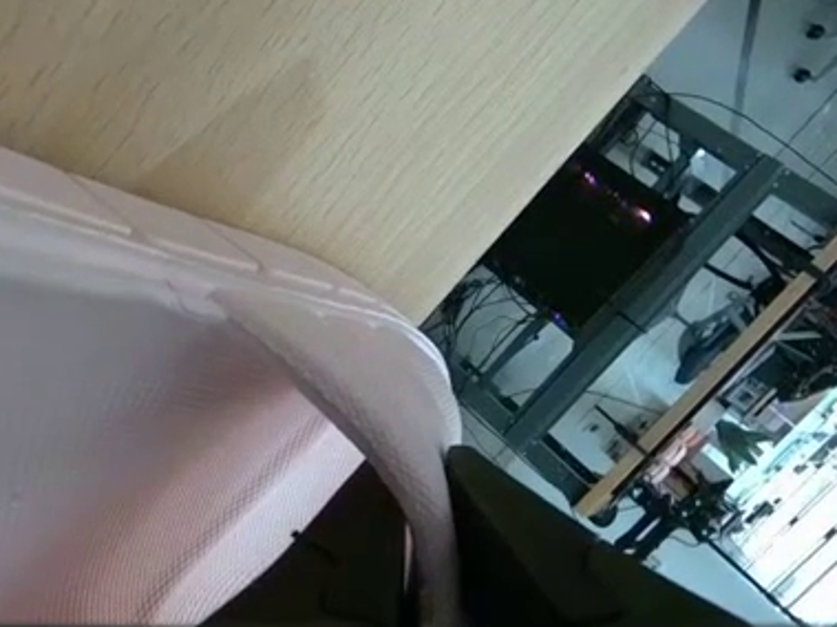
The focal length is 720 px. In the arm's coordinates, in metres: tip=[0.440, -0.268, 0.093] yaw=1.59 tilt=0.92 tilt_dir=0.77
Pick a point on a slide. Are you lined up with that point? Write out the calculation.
Slide: at (403, 451)
Spot straight below the gripper: (295, 355)
Error right in the image ≈ -0.008 m, after correcting for the viewing angle (in raw pixels, the point is right of the landing spot)
Error up in the image ≈ 0.020 m, after correcting for the viewing angle (in raw pixels, the point is below the landing spot)
Image right, in the arm's axes = (cos(yaw), sin(yaw)) = (cos(1.59), sin(1.59)) = (-0.019, 1.000)
Image up, in the arm's axes = (-sin(yaw), cos(yaw)) = (-1.000, -0.019)
Move = error right × image right + error up × image up = -0.008 × (-0.019, 1.000) + 0.020 × (-1.000, -0.019) = (-0.020, -0.008) m
New position = tip + move = (0.440, -0.268) + (-0.020, -0.008) = (0.420, -0.276) m
Distance to move = √((-0.020)² + (-0.008)²) = 0.022 m
Lined up (within 0.02 m)? 0.022 ≥ 0.02, so no
